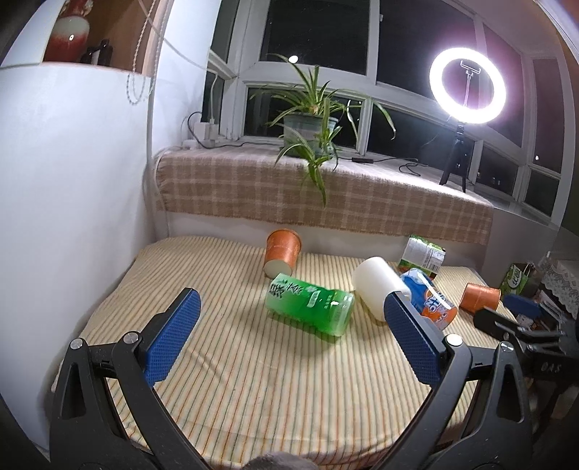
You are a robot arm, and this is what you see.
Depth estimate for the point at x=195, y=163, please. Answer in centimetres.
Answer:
44.3 centimeters
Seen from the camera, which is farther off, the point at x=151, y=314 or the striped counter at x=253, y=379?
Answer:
the point at x=151, y=314
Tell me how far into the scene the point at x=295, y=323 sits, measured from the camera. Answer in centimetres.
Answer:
31.4 centimeters
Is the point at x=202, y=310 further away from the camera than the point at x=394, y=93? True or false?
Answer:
false
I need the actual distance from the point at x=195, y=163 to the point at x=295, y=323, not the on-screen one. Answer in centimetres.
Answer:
37.8 centimeters
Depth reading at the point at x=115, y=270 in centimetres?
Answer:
35.9 centimeters
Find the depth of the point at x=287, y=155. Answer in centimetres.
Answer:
52.1 centimeters
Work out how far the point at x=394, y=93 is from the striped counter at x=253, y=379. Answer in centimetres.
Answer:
136.5 centimeters
